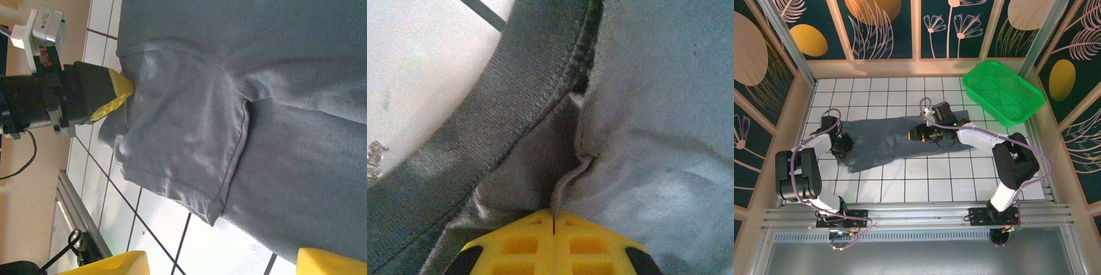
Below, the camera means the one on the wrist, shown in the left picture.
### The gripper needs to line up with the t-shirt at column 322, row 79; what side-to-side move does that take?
Right: 6.0 centimetres

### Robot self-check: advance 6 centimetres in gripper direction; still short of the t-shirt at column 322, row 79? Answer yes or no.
Yes

